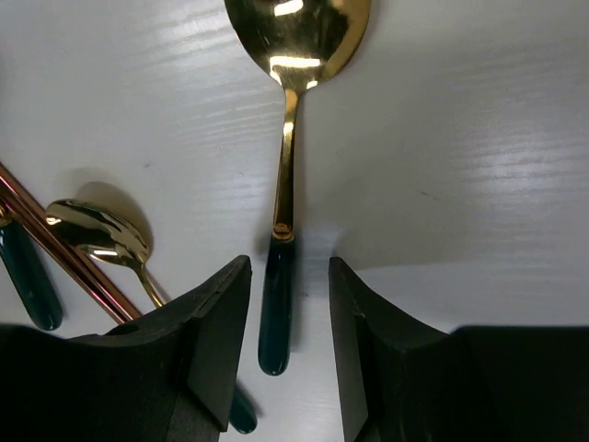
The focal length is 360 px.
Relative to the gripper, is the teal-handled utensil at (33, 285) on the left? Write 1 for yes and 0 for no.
1

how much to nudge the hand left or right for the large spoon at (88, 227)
left by 0.082m

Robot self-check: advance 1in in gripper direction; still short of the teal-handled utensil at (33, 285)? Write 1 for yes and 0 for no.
0

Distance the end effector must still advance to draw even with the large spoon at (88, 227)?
roughly 0.009m

